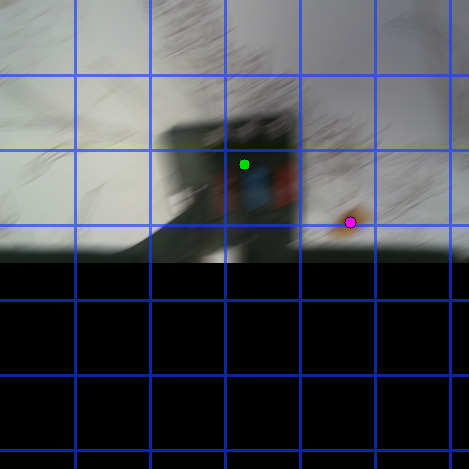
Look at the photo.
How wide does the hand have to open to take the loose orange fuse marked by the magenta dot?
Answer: 0.020 m
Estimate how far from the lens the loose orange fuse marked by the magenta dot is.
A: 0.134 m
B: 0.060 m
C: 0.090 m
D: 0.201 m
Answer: D
